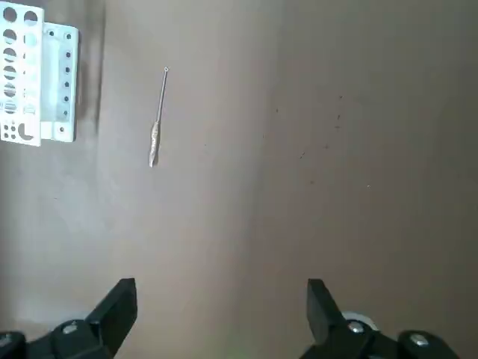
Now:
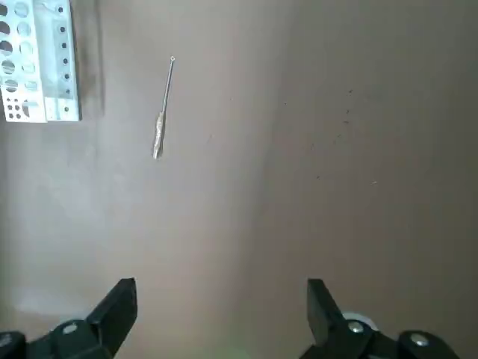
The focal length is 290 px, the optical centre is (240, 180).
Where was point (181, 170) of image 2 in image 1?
[177, 177]
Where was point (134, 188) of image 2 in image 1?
[131, 196]
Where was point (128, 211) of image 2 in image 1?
[125, 219]
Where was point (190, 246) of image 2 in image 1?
[186, 253]
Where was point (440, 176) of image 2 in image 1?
[432, 179]
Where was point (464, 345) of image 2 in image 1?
[462, 348]
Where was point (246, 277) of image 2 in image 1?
[243, 282]
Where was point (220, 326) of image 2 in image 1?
[218, 332]
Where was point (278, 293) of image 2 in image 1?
[276, 298]
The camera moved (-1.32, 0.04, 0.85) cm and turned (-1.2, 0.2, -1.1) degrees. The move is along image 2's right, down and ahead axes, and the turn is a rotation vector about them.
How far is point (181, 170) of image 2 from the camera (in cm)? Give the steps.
In image 1: (177, 177)
Lens distortion: small
Corrected for the turn = (177, 177) rotated by (1.2, -0.2, 1.1) degrees = (176, 170)
Disparity in x = 176 - 181 = -5 px, too small to triangulate
Depth by eye ≈ 58.5 cm
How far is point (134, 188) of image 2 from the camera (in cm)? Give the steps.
In image 1: (131, 196)
Lens distortion: small
Corrected for the turn = (131, 196) rotated by (1.2, -0.2, 1.1) degrees = (130, 188)
Disparity in x = 130 - 134 = -4 px, too small to triangulate
Depth by eye ≈ 59.9 cm
